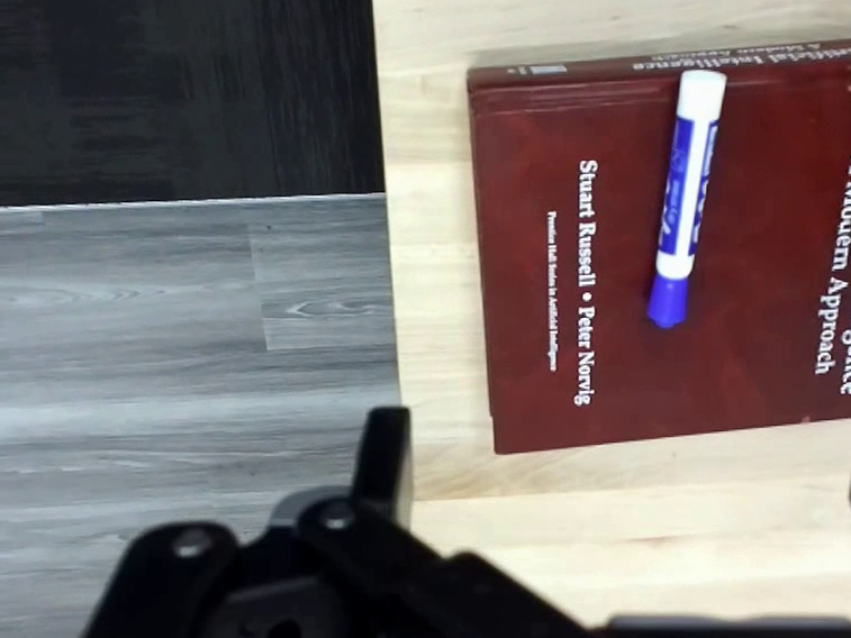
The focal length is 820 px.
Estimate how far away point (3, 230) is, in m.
1.277
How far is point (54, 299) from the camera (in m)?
1.340
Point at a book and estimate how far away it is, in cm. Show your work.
Pixel: (769, 249)
Endpoints: (733, 49), (764, 427)
Size in the image = √((764 - 733)² + (427 - 49)²) = 379 px
Real size ≈ 20.1 cm
Depth = focal length · real size / size in the image = 820 · 20.1 / 379 = 43.5 cm
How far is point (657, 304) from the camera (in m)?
0.403
